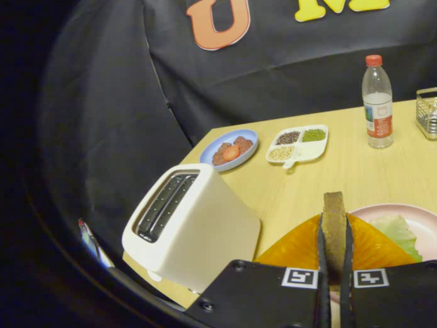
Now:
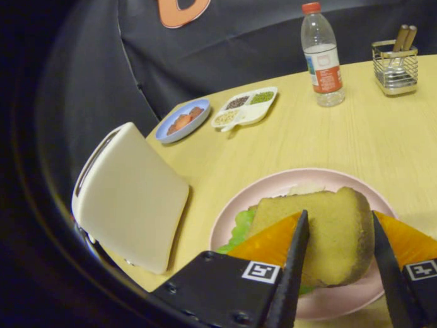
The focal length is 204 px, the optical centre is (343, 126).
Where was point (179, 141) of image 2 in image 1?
[230, 170]
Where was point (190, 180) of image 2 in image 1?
[258, 212]
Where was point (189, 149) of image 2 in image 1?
[245, 180]
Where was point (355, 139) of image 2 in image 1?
[409, 178]
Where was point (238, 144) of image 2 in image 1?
[300, 180]
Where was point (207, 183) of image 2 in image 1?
[276, 216]
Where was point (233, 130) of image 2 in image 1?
[292, 166]
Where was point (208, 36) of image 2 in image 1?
[247, 64]
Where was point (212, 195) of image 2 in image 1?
[283, 228]
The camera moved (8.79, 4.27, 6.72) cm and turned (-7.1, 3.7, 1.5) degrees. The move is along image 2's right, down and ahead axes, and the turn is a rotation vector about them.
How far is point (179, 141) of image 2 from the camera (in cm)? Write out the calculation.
In image 1: (230, 170)
Lens distortion: too large to triangulate
Depth by eye ≈ 39.3 cm
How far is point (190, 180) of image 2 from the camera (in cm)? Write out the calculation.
In image 1: (258, 212)
Lens distortion: too large to triangulate
Depth by eye ≈ 27.7 cm
